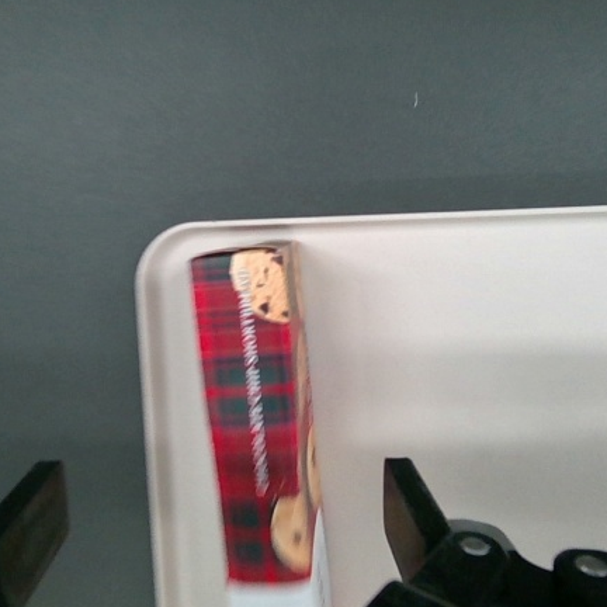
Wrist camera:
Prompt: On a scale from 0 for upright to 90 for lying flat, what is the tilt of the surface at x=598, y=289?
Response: 89°

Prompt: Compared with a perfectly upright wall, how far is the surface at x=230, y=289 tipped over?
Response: 89°

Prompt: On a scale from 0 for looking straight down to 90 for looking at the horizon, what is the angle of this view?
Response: 7°

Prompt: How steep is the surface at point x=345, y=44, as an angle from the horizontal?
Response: 0°

